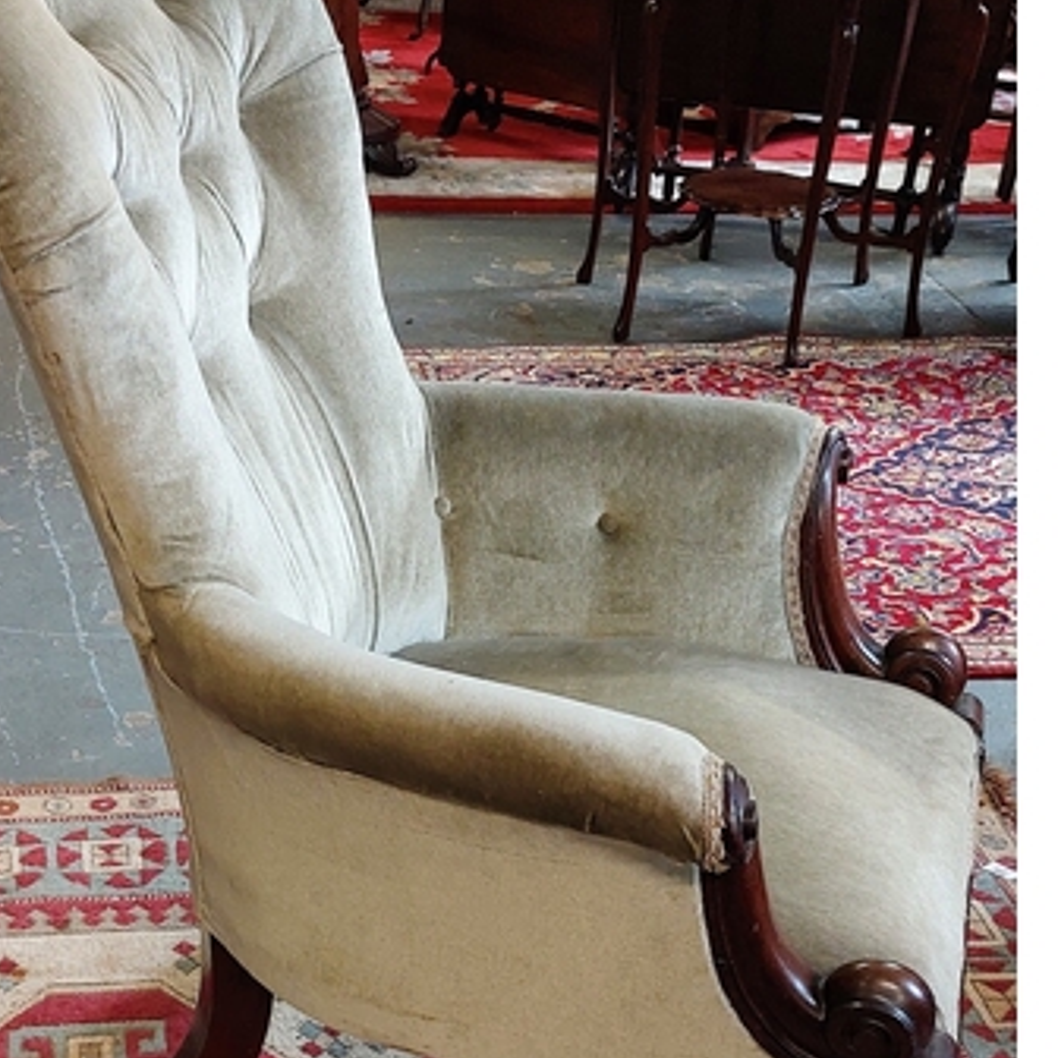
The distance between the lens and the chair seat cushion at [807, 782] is 185.6cm.
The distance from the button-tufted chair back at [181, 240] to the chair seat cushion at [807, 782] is 56.9cm.
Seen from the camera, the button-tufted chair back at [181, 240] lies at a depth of 189.7cm.
